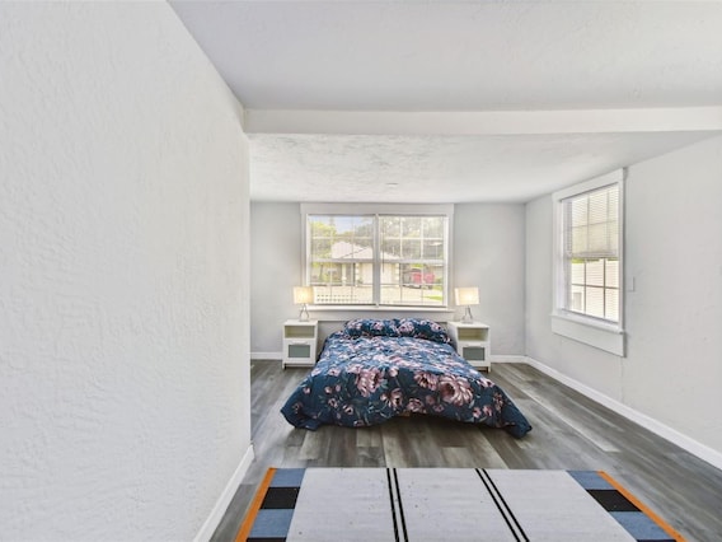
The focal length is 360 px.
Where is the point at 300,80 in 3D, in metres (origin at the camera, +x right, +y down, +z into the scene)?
(-0.32, -1.00, 1.88)

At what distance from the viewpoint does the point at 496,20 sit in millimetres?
1421

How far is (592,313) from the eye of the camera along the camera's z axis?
370 cm

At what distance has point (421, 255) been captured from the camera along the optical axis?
5.09 metres

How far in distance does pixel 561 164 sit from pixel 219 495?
11.3 feet

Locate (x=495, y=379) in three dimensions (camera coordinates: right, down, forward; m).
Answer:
(1.55, 1.25, 4.14)

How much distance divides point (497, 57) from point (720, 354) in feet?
7.90

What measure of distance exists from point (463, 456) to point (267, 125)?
2.55m

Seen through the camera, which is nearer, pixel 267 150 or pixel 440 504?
pixel 440 504

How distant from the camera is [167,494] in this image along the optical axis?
1.32m

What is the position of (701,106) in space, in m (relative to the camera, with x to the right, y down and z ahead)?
(2.08, -1.01, 2.21)

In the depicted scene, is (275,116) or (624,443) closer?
(275,116)

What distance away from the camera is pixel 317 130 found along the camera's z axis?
227 centimetres

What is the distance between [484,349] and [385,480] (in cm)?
270

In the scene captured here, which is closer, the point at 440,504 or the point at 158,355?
the point at 158,355

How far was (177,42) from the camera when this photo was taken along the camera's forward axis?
138cm

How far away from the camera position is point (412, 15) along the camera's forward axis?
1.39 metres

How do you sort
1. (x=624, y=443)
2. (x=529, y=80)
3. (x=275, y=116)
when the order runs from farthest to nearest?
(x=624, y=443)
(x=275, y=116)
(x=529, y=80)

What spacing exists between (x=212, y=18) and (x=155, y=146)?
60 centimetres

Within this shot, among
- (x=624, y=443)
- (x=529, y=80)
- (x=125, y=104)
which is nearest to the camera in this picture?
(x=125, y=104)

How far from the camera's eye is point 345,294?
5.11 metres

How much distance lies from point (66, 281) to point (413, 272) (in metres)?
4.49

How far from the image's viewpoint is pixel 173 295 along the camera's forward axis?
1.37 meters
